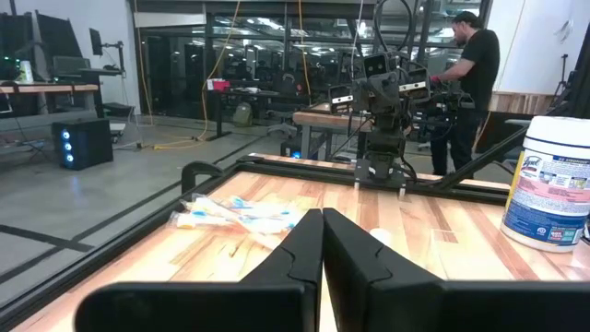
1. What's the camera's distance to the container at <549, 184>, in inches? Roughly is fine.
about 19 inches
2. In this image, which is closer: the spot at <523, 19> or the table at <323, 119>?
the table at <323, 119>
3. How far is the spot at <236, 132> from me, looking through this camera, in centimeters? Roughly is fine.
about 528 centimeters
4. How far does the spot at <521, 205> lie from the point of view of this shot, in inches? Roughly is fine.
about 20 inches
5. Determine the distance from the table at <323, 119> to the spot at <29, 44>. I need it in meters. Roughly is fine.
about 3.67 meters
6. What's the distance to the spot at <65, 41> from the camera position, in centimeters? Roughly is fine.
about 371 centimeters
